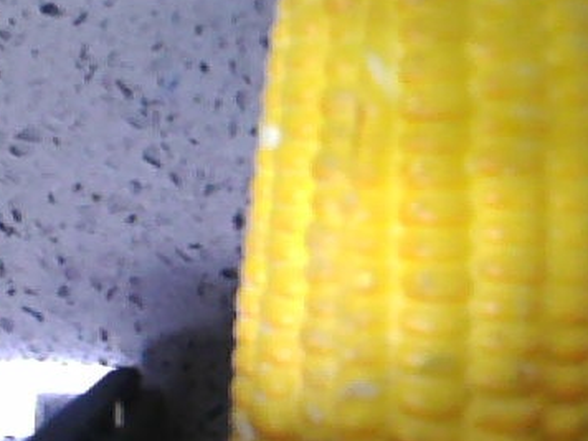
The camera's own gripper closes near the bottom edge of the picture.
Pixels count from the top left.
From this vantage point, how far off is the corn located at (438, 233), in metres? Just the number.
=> 0.085
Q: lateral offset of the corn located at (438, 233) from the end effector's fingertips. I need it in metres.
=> right by 0.005
